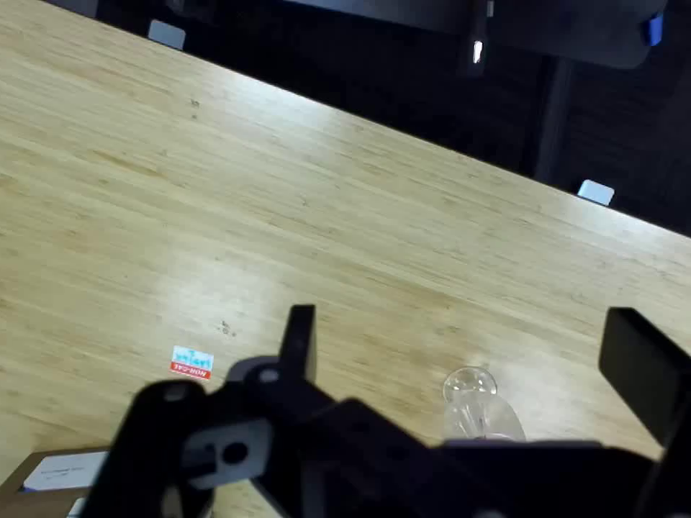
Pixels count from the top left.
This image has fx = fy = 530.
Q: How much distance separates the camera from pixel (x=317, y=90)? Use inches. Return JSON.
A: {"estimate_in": 51.2}
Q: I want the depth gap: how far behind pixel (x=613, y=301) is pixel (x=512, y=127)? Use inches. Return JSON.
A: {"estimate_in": 27.4}
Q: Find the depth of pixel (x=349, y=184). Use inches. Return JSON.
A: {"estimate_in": 22.8}
